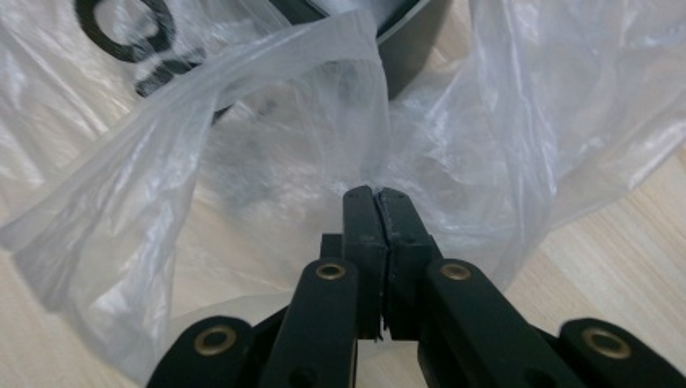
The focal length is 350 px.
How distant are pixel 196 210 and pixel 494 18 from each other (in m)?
0.14

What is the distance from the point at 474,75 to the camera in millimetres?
134

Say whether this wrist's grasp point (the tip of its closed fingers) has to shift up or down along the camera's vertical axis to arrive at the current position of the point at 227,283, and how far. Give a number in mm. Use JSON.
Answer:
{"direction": "down", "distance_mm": 25}

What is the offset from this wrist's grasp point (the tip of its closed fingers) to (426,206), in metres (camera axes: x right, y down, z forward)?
(0.020, -0.002, 0.010)

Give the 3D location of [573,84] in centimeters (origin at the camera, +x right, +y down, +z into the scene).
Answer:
(8.7, -4.1, 13.1)

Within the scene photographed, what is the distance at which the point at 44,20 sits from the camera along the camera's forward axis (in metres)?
0.15

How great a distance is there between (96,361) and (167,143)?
76 millimetres

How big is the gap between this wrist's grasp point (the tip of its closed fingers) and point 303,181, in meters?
0.03

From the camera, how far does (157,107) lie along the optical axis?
132mm

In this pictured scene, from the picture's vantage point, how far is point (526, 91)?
129 mm

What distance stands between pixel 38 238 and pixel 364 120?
121mm

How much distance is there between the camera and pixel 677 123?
13.8cm

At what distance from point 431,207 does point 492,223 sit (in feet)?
0.07

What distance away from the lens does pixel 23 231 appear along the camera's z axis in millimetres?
121

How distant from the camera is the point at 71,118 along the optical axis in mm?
135

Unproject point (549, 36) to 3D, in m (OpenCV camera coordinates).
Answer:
(0.080, -0.061, 0.134)

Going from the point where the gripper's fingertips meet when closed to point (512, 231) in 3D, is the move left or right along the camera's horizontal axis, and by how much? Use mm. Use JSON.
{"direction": "right", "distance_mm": 48}

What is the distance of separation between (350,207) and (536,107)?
8.5 cm

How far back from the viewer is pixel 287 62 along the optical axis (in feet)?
0.40

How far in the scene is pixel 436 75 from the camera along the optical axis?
0.14 meters

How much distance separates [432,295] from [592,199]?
107mm

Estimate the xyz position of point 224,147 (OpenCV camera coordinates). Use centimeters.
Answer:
(-4.4, -1.7, 13.2)
